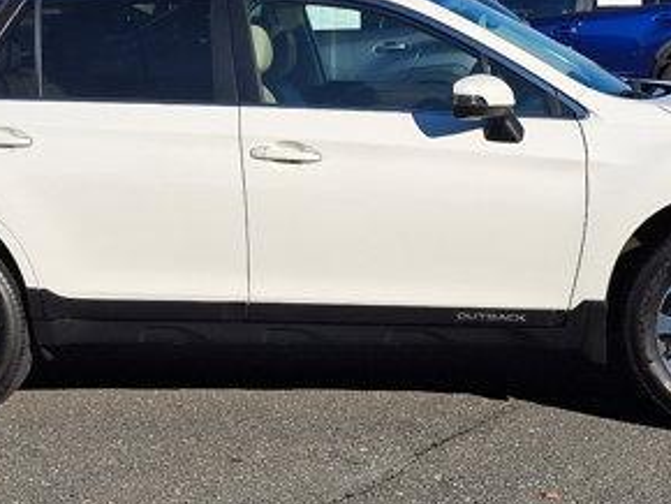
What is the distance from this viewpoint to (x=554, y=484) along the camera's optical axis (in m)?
5.27

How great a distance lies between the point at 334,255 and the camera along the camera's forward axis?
18.8ft

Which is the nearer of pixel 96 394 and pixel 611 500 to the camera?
pixel 611 500

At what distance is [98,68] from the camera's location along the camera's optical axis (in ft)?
19.4

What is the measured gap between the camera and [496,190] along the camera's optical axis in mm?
5631

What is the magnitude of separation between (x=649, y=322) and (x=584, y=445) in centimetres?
48

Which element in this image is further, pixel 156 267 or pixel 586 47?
pixel 586 47

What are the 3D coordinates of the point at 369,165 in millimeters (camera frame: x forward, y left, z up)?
(5664, -117, 302)

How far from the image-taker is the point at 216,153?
5722 mm

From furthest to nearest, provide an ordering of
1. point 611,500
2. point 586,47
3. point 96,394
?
point 586,47
point 96,394
point 611,500

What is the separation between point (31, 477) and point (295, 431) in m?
0.97

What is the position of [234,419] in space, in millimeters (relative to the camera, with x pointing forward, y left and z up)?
(5990, 368, -612)

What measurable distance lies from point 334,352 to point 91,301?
1376 mm

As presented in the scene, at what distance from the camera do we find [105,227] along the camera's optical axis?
5782 millimetres

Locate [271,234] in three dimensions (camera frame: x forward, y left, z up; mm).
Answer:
(5735, 224, 62)

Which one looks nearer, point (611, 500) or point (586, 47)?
point (611, 500)

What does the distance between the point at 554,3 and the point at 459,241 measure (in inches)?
442

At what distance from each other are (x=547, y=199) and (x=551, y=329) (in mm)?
468

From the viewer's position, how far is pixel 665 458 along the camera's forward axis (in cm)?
550

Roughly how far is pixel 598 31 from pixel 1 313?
1142 centimetres

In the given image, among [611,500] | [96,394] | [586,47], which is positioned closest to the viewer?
[611,500]

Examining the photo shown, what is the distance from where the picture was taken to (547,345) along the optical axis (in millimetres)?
5778

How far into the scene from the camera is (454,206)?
18.5 ft
